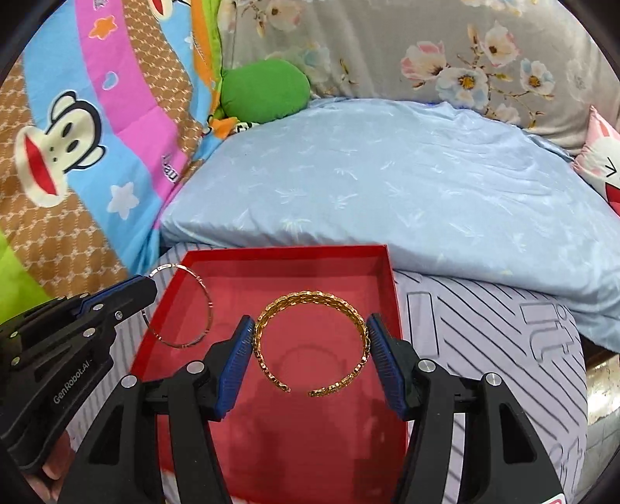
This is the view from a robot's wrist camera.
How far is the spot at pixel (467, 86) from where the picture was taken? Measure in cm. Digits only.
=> 57.1
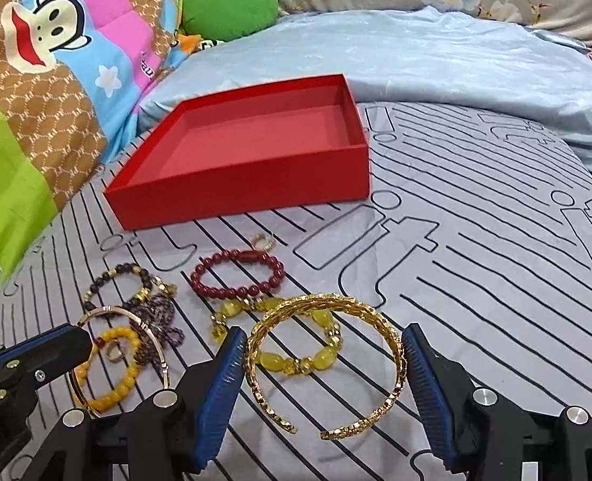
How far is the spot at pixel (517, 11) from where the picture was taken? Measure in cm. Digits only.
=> 76.3
